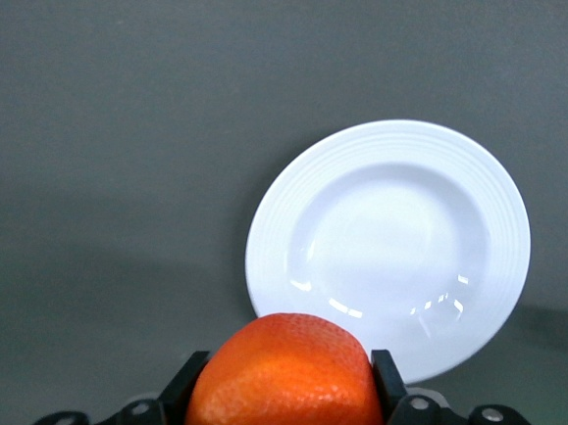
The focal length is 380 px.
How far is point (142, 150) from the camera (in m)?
0.295
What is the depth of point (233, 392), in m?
0.111
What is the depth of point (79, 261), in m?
0.321
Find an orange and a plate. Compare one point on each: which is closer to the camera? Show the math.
Orange: at (286, 394), depth ≈ 11.0 cm
Plate: at (388, 234), depth ≈ 31.4 cm
Compare the depths: 11.0 < 31.4
Closer: orange
